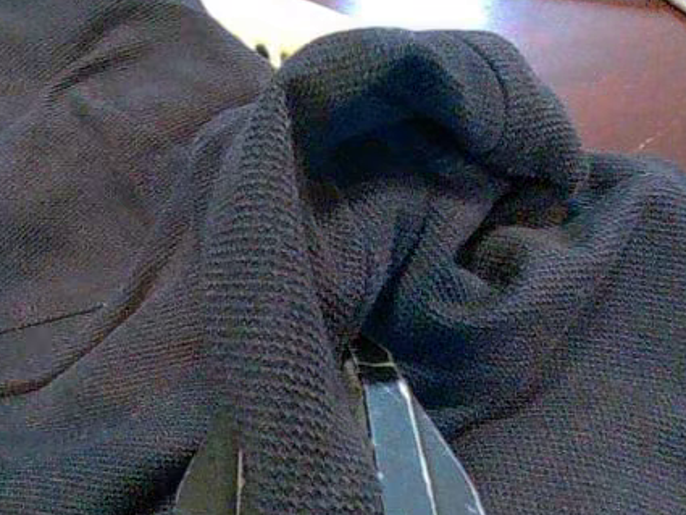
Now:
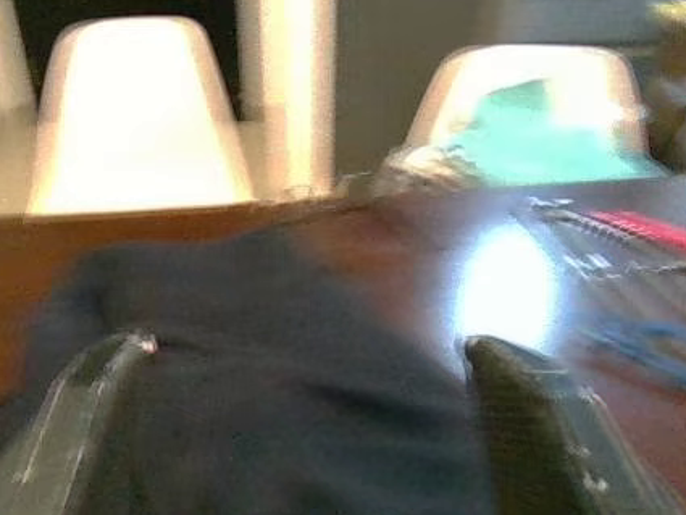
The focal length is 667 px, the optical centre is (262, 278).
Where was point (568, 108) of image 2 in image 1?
out of view
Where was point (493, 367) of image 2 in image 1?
on the gripper
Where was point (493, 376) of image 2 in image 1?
on the gripper
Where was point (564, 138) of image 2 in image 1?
out of view
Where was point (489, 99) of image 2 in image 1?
out of view
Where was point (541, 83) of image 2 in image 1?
out of view
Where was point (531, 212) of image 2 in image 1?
out of view
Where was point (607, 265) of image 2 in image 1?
out of view
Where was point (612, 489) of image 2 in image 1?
on the gripper
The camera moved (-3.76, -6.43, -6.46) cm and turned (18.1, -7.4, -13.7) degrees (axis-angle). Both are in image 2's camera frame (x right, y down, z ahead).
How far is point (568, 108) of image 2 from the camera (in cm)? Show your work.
Match in image 1: out of view, so can't triangulate
Depth by eye: about 99.7 cm
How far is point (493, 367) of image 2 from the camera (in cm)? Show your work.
Match in image 1: it moves with the camera, so can't triangulate
Depth by eye: about 10.3 cm
